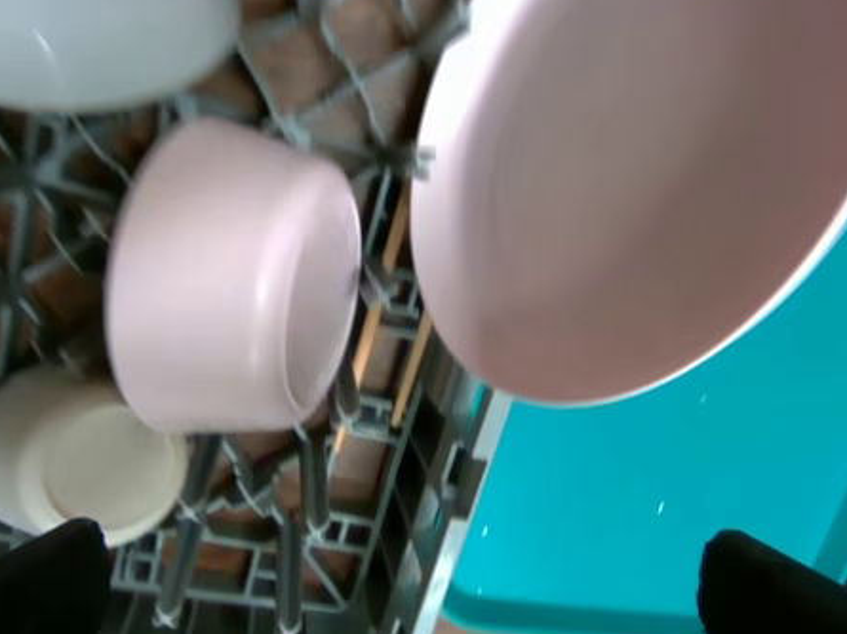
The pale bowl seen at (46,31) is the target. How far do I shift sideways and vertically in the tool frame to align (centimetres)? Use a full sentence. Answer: The in-plane displacement from the gripper axis to the pale bowl seen at (46,31) amounts to 10.3 centimetres left and 7.3 centimetres up.
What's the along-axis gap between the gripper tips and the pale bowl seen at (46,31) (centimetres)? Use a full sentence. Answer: Along the tool axis, the pale bowl seen at (46,31) sits beyond the tool tip by 12.6 centimetres.
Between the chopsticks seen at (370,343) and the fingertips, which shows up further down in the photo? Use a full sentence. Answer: In the photo, the fingertips appear further down.
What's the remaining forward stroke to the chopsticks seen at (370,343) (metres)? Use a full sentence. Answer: Along the gripper's pointing direction, the chopsticks seen at (370,343) lies ahead of the fingertips by 0.199 metres.
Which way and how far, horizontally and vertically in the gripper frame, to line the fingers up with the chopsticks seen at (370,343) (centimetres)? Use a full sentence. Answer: The alignment correction needed for the chopsticks seen at (370,343) in the gripper's frame is 1.8 centimetres left and 6.4 centimetres down.
